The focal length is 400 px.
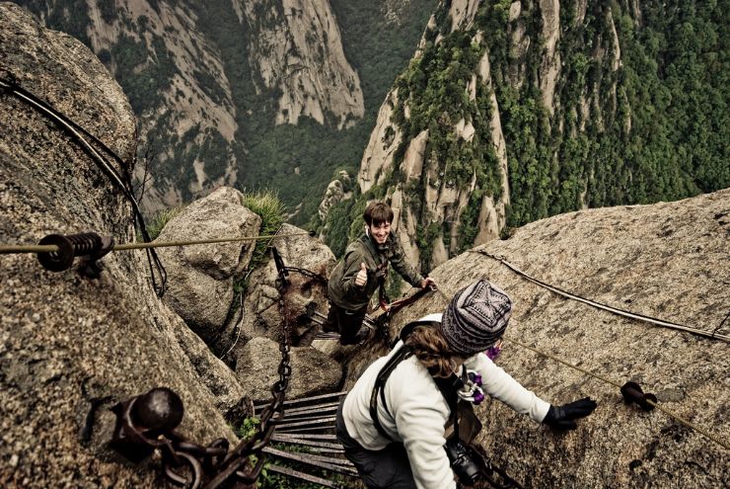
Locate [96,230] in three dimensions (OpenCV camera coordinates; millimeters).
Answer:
(-1864, -96, 2748)

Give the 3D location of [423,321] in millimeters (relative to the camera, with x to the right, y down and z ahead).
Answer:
(408, 535, 2754)

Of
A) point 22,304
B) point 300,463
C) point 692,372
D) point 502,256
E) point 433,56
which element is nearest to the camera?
point 22,304

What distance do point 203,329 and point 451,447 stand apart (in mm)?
7025

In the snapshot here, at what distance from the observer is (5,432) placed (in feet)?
4.76

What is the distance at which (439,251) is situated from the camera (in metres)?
54.8

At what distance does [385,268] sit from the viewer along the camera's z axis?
5.46 metres

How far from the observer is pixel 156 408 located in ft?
4.74

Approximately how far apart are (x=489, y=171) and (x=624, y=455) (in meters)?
59.7

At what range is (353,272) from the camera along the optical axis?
5.12 metres

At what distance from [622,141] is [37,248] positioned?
8838 centimetres

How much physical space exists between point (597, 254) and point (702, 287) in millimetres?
1271

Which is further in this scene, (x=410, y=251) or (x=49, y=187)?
(x=410, y=251)

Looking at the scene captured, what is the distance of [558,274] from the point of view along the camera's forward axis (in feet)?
16.1

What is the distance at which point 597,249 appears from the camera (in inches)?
192

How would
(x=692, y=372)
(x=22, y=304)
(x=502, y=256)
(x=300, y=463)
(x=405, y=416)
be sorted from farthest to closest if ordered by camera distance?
1. (x=502, y=256)
2. (x=300, y=463)
3. (x=692, y=372)
4. (x=405, y=416)
5. (x=22, y=304)

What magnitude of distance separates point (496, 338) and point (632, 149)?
8705 cm

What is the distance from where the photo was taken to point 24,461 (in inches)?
57.3

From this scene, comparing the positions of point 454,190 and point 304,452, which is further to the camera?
point 454,190

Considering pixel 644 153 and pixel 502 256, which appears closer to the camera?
pixel 502 256

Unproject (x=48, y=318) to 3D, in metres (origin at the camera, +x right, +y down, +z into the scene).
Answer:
(-1.41, 0.33, 1.76)

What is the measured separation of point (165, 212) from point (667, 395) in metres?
12.1

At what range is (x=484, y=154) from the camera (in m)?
59.8
